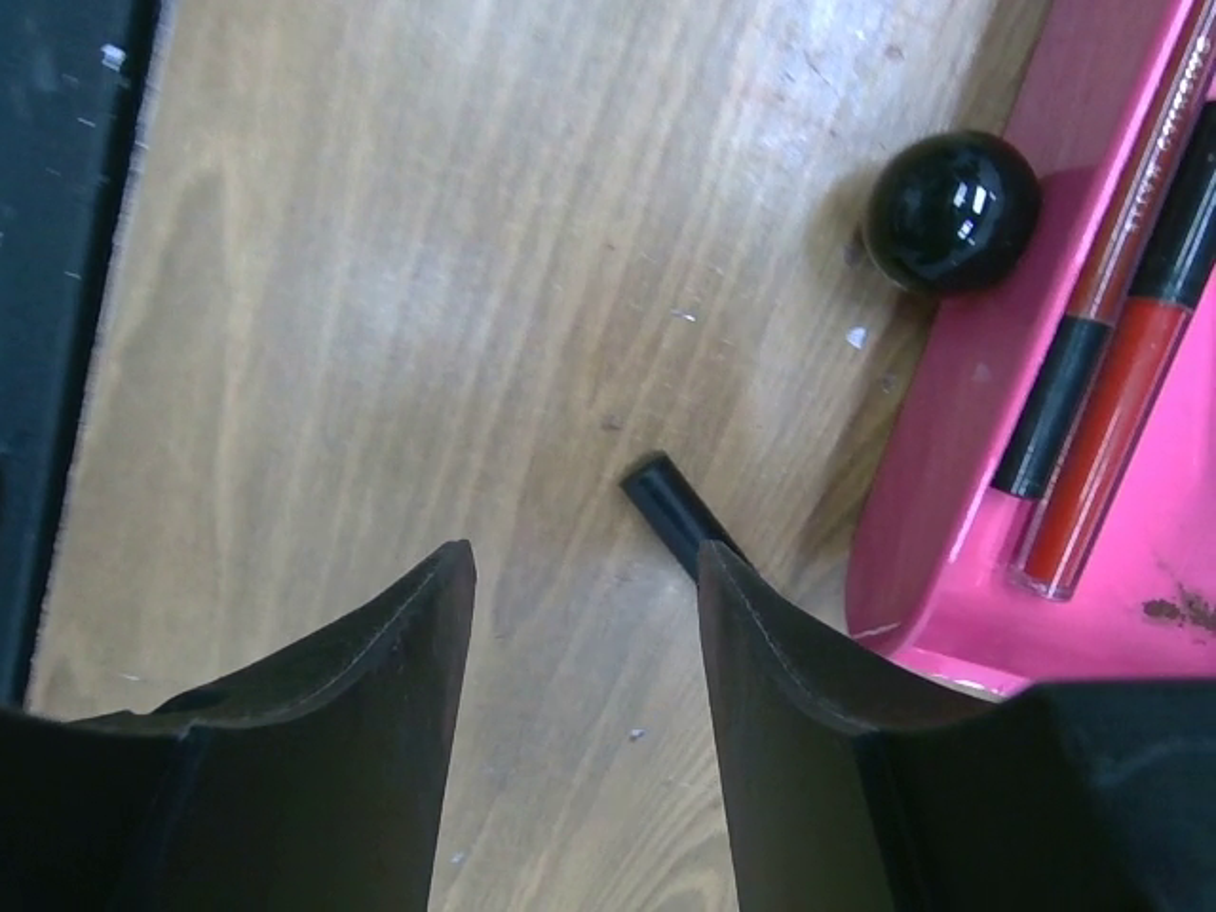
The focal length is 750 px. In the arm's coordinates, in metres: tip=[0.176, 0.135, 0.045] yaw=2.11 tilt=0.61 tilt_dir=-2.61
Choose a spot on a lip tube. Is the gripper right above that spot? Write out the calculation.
Lip tube: at (1180, 255)
Going straight down, the gripper lands at: (587, 506)
Offset right in the image ≈ 0.117 m
Offset up in the image ≈ 0.058 m
Image right, in the arm's axes = (cos(yaw), sin(yaw)) = (cos(2.11), sin(2.11)) = (-0.513, 0.858)
Image up, in the arm's axes = (-sin(yaw), cos(yaw)) = (-0.858, -0.513)
Move = offset right × image right + offset up × image up = 0.117 × (-0.513, 0.858) + 0.058 × (-0.858, -0.513) = (-0.110, 0.071) m
Target = tip + move = (0.176, 0.135) + (-0.110, 0.071) = (0.066, 0.206) m
Distance to move = √((-0.110)² + 0.071²) = 0.131 m
Lined up (within 0.02 m)? 0.131 ≥ 0.02, so no
